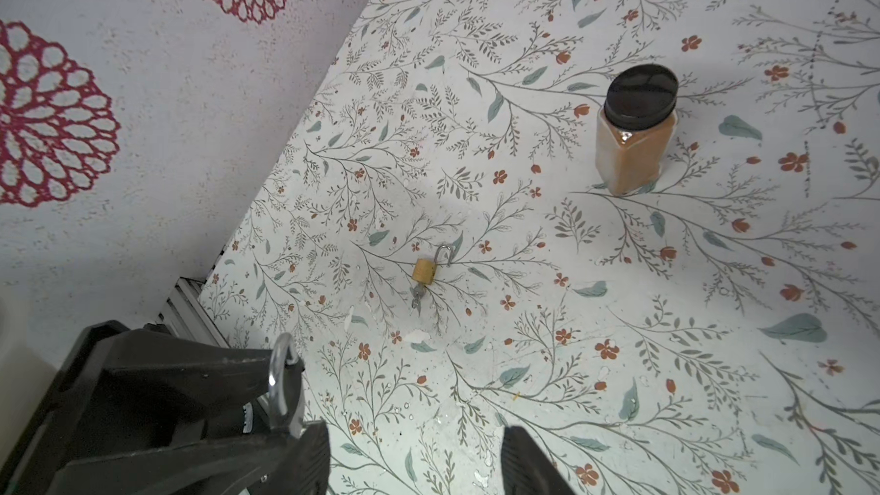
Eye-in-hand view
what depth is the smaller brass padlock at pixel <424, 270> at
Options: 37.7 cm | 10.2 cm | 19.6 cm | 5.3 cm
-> 37.7 cm
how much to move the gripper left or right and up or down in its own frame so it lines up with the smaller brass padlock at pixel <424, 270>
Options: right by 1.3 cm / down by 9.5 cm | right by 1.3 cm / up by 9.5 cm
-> right by 1.3 cm / down by 9.5 cm
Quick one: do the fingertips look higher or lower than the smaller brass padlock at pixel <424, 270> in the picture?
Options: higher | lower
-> lower
